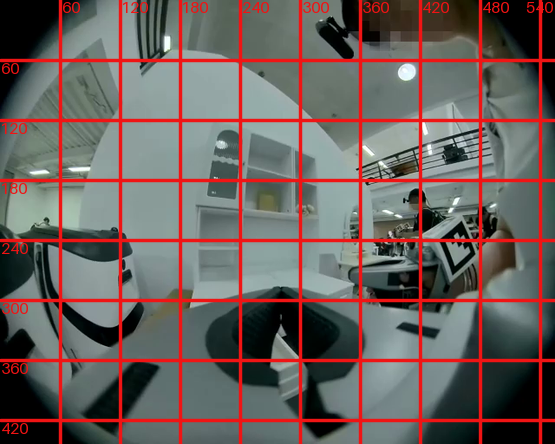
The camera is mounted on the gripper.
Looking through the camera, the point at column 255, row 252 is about 43.1 in away.
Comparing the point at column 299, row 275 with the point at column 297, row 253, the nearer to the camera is the point at column 299, row 275.
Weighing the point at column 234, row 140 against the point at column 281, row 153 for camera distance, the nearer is the point at column 234, row 140.
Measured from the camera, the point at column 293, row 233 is 51.1 in away.
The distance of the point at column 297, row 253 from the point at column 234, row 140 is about 45.1 in.
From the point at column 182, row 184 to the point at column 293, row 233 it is 42.0 in.
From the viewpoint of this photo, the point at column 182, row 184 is 33.1 in away.
